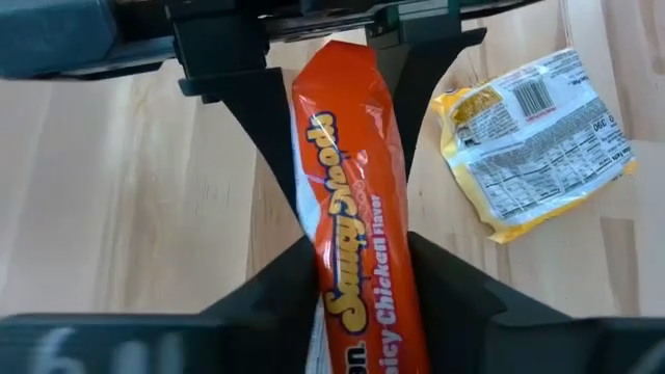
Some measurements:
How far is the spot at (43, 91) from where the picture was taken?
21.6 cm
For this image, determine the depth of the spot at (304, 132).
9.3 cm
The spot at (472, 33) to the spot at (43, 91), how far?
25.8 cm
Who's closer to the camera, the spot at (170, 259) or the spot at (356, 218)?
the spot at (356, 218)
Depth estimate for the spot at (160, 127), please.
22.4 cm
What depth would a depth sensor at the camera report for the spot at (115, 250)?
20.3 cm
